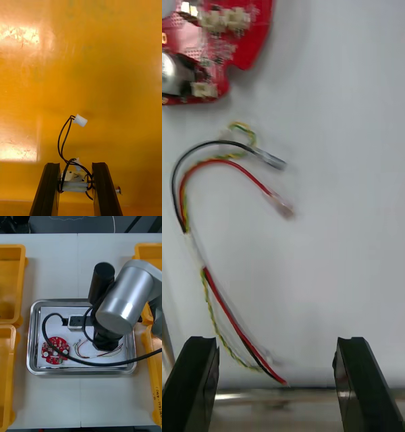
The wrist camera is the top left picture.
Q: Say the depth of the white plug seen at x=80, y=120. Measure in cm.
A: 10.4 centimetres
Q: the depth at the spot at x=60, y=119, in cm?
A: 10.7 centimetres
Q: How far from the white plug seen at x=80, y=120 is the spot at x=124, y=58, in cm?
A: 5.6 centimetres
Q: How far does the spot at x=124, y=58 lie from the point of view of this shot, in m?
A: 0.094 metres
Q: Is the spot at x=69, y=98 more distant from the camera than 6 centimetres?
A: yes
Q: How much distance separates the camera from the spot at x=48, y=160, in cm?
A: 12.1 centimetres
